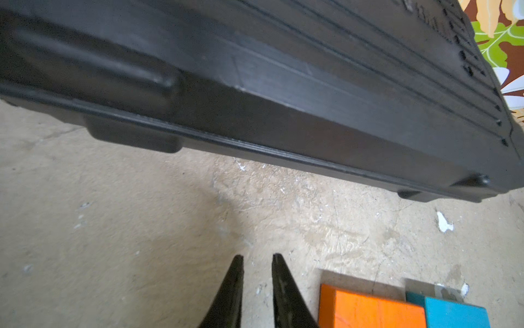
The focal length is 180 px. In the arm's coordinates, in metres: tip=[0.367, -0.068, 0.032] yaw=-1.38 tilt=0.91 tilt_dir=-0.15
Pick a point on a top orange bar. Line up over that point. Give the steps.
Top orange bar: at (371, 310)
Where the gripper would land: (246, 261)
Error right in the picture ≈ 0.086 m
Error up in the picture ≈ -0.030 m
Picture right, in the arm's axes = (cos(yaw), sin(yaw)) = (cos(-1.38), sin(-1.38)) = (0.190, -0.982)
Picture up, in the arm's axes = (-sin(yaw), cos(yaw)) = (0.982, 0.190)
Move = error right × picture right + error up × picture up = 0.086 × (0.190, -0.982) + (-0.030) × (0.982, 0.190) = (-0.013, -0.090) m
New position = tip + move = (0.367, -0.068) + (-0.013, -0.090) = (0.354, -0.158) m
Distance to move = √((-0.013)² + (-0.090)²) = 0.091 m
Lined up to begin with (within 0.02 m)? 0.091 ≥ 0.02, so no
